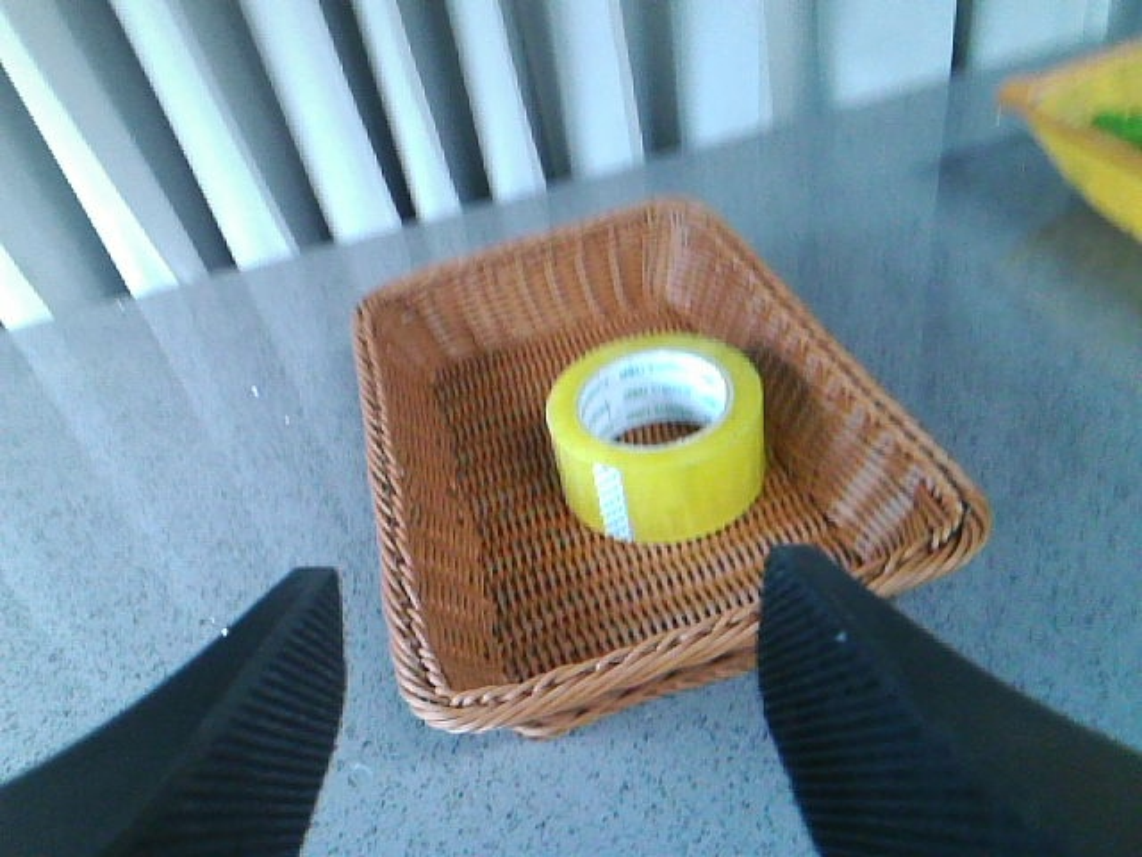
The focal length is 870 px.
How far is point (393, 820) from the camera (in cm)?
35.8
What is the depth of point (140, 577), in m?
0.492
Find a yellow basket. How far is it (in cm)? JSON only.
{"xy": [1060, 99], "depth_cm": 64.8}
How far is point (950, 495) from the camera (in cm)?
35.2
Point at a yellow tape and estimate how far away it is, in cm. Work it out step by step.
Location: (668, 491)
Edges: (552, 441), (763, 435)
Size in the image = √((763 - 552)² + (441 - 435)²) = 211 px
Physical size ≈ 10.3 cm
Depth = focal length · physical size / size in the image = 870 · 10.3 / 211 = 42.5 cm
